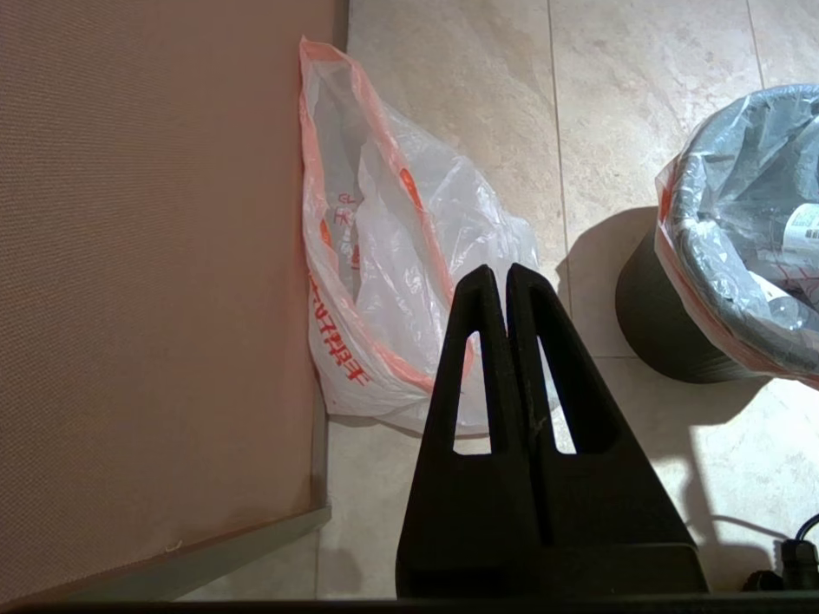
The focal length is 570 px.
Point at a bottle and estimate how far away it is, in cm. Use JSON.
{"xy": [815, 239], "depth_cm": 51.3}
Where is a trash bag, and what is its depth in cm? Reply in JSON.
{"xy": [409, 222], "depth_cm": 57.5}
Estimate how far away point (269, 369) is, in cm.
43.9
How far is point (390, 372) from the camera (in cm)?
50.5
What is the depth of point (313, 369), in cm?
57.4
